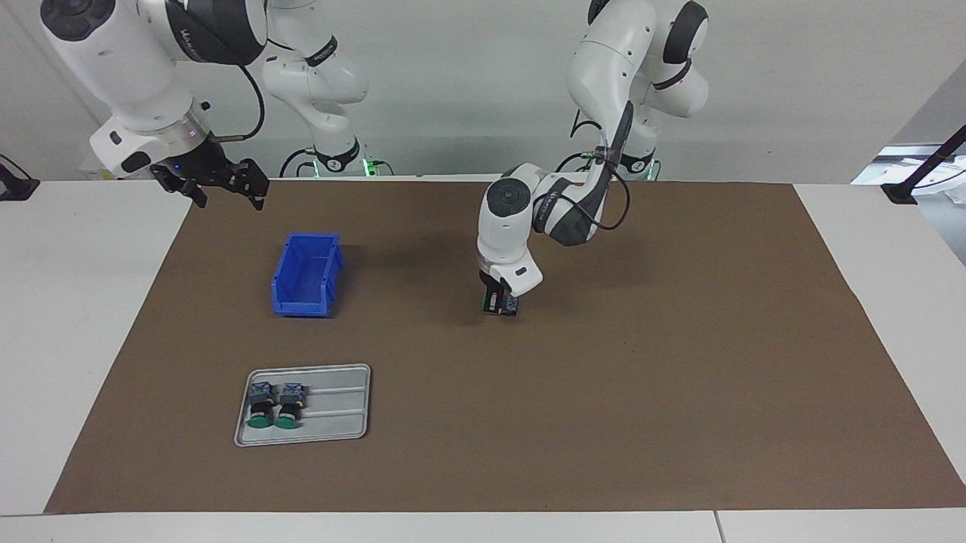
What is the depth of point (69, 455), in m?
0.820
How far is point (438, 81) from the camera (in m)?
1.686
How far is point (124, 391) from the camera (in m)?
0.888
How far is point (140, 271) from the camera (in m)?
1.052
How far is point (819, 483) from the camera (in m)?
0.821
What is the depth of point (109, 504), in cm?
77.4
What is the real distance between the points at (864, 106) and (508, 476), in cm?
205.8
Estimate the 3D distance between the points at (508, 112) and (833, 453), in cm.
145.3
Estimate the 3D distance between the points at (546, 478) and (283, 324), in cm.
61.4
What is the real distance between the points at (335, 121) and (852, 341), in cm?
130.3
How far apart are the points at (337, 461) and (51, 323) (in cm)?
69.9
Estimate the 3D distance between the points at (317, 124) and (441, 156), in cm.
82.3
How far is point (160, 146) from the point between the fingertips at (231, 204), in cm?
19.9
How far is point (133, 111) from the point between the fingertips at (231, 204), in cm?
24.7
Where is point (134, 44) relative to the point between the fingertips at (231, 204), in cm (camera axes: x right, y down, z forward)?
5.6, -12.0, -28.2
